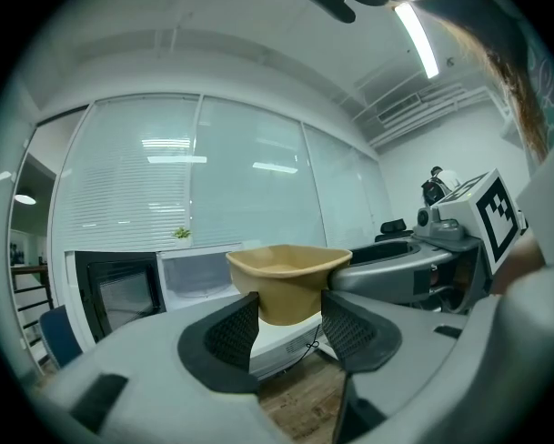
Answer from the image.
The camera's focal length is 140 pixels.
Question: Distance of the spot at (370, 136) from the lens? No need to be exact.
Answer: It's roughly 2.33 m from the lens.

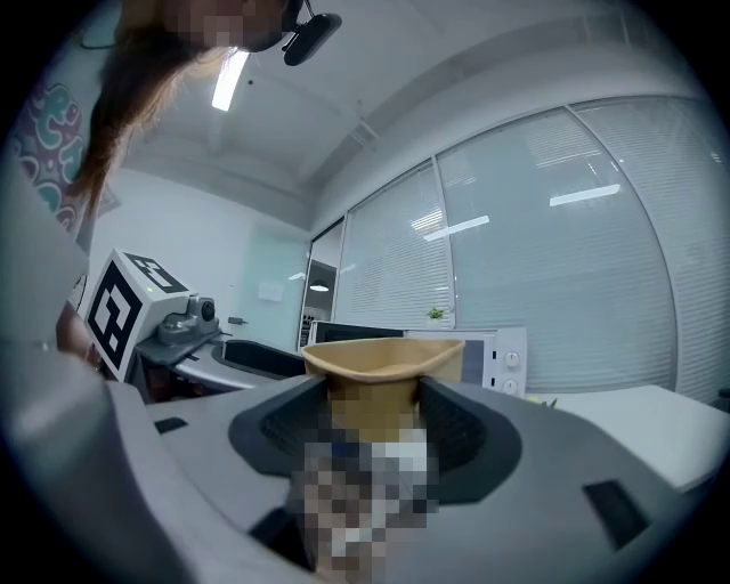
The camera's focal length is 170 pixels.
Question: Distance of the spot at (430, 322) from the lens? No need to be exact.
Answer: It's roughly 0.64 m from the lens.

